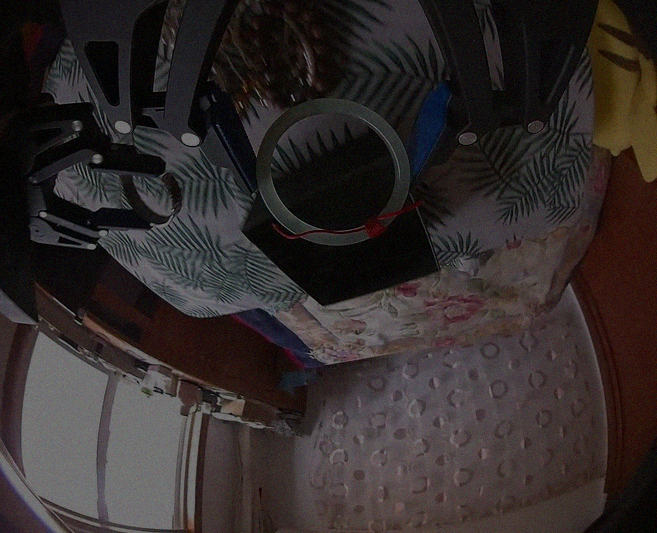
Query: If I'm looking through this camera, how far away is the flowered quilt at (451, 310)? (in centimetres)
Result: 94.2
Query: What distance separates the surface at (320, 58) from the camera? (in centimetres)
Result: 13.1
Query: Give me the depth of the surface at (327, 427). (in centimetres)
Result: 172.4
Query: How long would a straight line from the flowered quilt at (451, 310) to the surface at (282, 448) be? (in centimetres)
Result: 193.2
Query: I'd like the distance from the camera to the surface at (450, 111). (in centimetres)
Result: 6.5
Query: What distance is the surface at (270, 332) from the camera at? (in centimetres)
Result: 112.1
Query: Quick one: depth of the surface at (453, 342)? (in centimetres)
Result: 115.6
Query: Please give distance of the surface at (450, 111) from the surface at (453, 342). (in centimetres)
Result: 135.4
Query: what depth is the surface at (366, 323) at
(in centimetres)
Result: 103.0
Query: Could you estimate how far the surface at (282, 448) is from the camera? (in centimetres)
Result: 172.9
